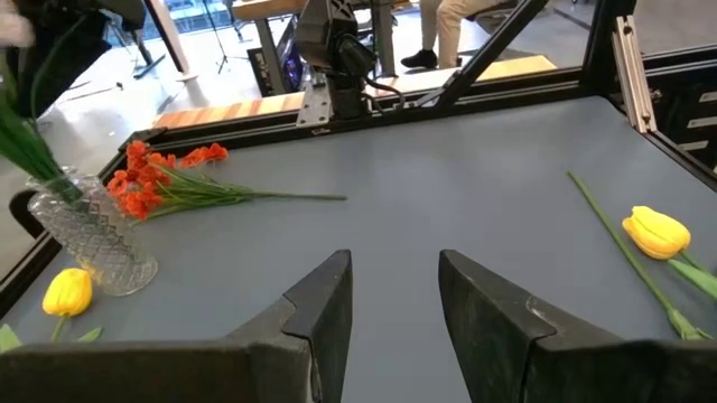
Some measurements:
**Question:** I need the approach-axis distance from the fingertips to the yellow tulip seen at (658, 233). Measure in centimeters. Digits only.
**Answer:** 17.4

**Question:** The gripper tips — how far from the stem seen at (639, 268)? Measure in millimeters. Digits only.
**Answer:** 293

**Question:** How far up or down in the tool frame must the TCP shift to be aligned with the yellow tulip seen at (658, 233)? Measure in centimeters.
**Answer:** down by 6.7

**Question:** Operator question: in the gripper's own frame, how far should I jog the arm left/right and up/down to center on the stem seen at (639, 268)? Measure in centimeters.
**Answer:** right by 22.0 and down by 9.6

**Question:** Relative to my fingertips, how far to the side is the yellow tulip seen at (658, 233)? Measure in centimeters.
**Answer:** right by 23.3

